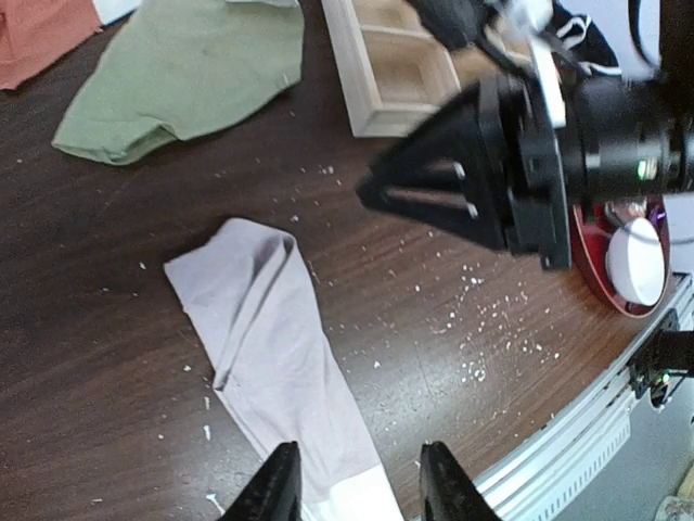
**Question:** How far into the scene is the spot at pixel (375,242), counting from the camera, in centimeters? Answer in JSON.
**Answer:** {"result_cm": 29.9}

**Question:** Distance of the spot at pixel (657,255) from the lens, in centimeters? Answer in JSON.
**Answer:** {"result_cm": 37.4}

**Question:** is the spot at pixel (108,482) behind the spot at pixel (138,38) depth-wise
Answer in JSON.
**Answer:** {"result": false}

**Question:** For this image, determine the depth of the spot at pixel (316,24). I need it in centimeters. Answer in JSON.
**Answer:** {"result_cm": 30.7}

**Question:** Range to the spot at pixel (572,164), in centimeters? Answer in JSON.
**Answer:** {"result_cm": 12.7}

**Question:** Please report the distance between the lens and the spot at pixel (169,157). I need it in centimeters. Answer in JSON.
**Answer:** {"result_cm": 24.9}

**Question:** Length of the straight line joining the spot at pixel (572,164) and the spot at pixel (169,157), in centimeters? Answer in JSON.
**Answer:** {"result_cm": 26.7}

